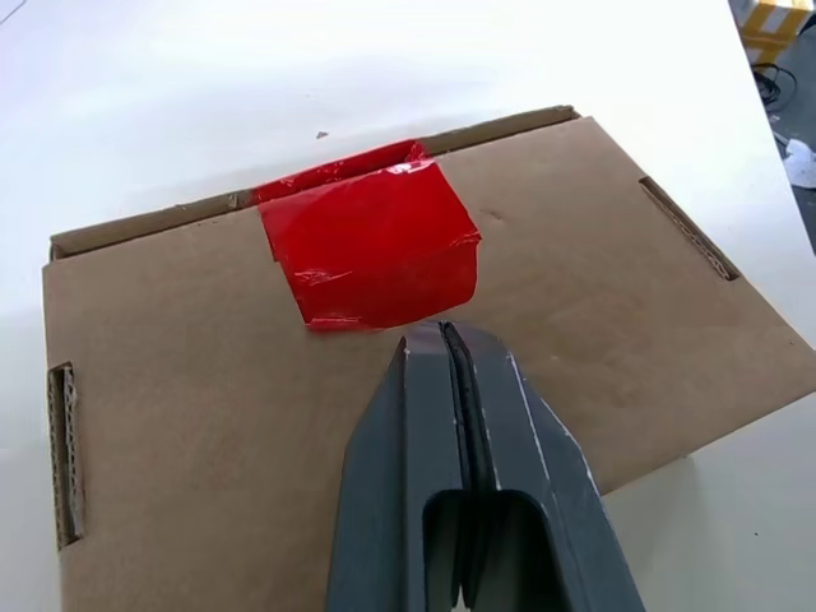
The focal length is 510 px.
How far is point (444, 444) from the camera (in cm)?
6.0
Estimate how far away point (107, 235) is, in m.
0.124
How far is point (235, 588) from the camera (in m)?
0.080
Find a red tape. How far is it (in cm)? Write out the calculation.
Pixel: (369, 249)
Opposite edges: (286, 277), (472, 223)
Apparent size = sqrt((472 - 286)^2 + (277 - 223)^2) = 194 px
Actual size ≈ 4.5 cm
Depth = focal length * actual size / apparent size = 510 * 4.5 / 194 = 11.8 cm
